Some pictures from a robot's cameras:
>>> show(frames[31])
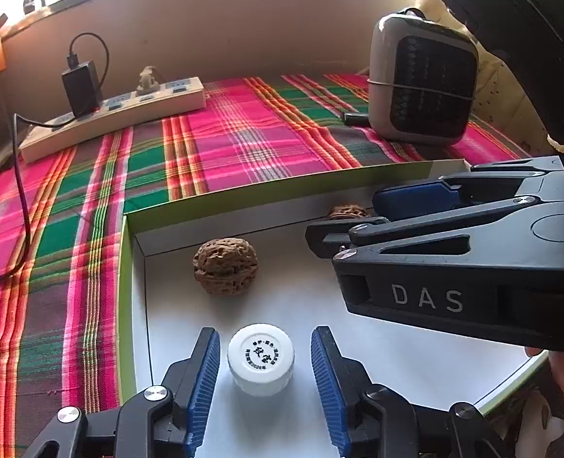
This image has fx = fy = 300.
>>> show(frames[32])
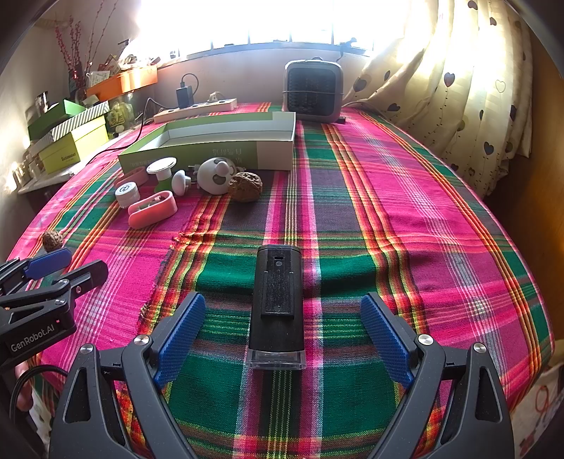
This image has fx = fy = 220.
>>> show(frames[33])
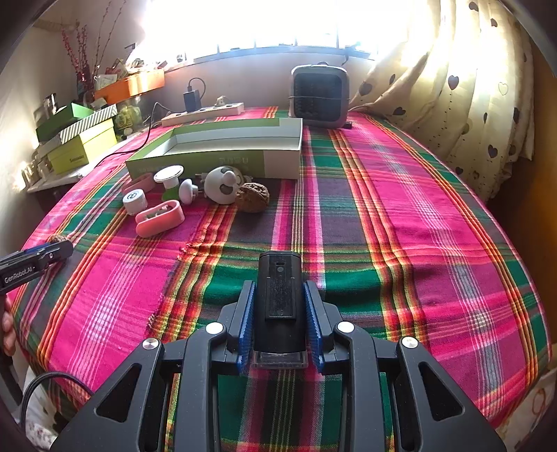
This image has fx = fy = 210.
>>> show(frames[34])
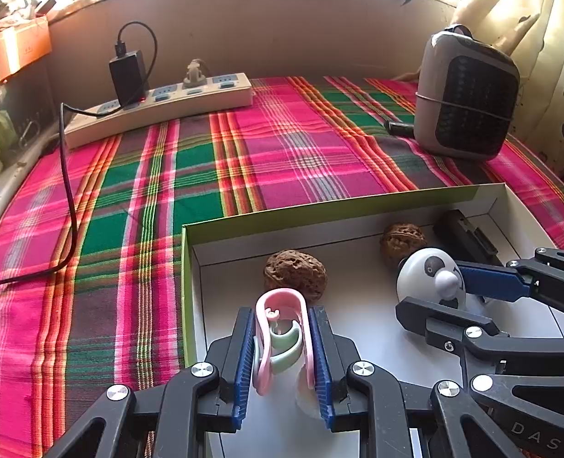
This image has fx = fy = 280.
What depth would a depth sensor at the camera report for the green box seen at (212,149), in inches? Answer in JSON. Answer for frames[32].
{"answer_in": 9}
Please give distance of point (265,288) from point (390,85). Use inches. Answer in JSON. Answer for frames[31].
{"answer_in": 8}
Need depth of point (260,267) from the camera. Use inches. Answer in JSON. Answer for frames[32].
{"answer_in": 4}
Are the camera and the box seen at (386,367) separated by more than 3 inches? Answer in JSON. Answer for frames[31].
{"answer": true}
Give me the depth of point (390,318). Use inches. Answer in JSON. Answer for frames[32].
{"answer_in": 3}
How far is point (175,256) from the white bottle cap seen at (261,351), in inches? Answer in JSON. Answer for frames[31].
{"answer_in": 3}
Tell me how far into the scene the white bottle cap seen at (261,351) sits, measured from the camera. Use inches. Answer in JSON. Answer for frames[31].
{"answer_in": 4}
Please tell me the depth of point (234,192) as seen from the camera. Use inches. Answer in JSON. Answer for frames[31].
{"answer_in": 6}
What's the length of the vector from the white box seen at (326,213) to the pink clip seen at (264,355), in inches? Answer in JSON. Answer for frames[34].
{"answer_in": 3}
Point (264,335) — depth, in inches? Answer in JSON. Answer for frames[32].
{"answer_in": 3}
